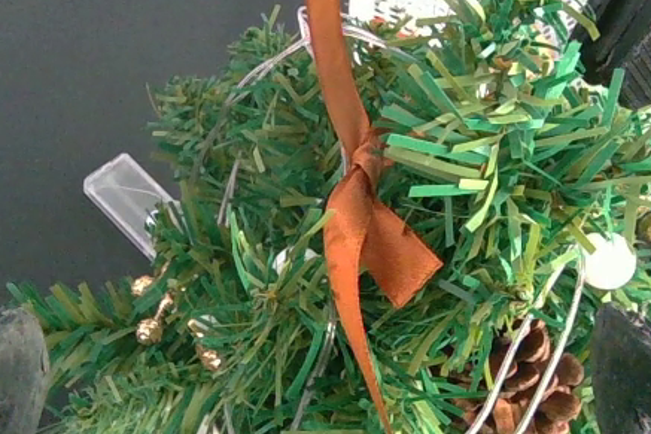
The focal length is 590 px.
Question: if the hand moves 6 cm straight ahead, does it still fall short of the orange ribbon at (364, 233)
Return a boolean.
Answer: false

